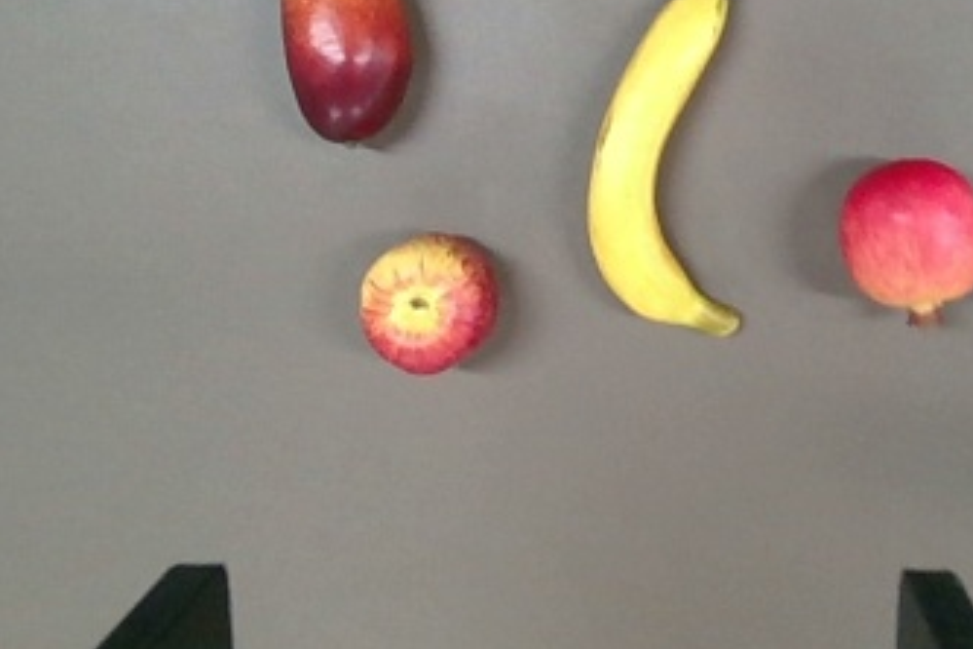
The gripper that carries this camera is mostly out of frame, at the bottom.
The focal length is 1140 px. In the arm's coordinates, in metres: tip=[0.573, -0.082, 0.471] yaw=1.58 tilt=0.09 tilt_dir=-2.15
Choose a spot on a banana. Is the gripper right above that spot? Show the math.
Banana: at (635, 258)
Where the gripper would land: (681, 282)
Error right in the image ≈ -0.024 m
Error up in the image ≈ 0.015 m
Image right, in the arm's axes = (cos(yaw), sin(yaw)) = (cos(1.58), sin(1.58)) = (-0.009, 1.000)
Image up, in the arm's axes = (-sin(yaw), cos(yaw)) = (-1.000, -0.009)
Move = error right * image right + error up * image up = -0.024 * (-0.009, 1.000) + 0.015 * (-1.000, -0.009) = (-0.015, -0.024) m
Target = tip + move = (0.573, -0.082) + (-0.015, -0.024) = (0.558, -0.106) m
Length of the move = sqrt((-0.015)^2 + (-0.024)^2) = 0.028 m
Lined up (within 0.02 m)? 0.028 >= 0.02, so no
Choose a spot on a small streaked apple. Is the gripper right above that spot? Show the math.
Small streaked apple: at (428, 290)
Where the gripper would land: (681, 282)
Error right in the image ≈ -0.130 m
Error up in the image ≈ 0.001 m
Image right, in the arm's axes = (cos(yaw), sin(yaw)) = (cos(1.58), sin(1.58)) = (-0.009, 1.000)
Image up, in the arm's axes = (-sin(yaw), cos(yaw)) = (-1.000, -0.009)
Move = error right * image right + error up * image up = -0.130 * (-0.009, 1.000) + 0.001 * (-1.000, -0.009) = (0.000, -0.130) m
Target = tip + move = (0.573, -0.082) + (0.000, -0.130) = (0.573, -0.212) m
Length of the move = sqrt(0.000^2 + (-0.130)^2) = 0.130 m
Lined up (within 0.02 m)? 0.130 >= 0.02, so no
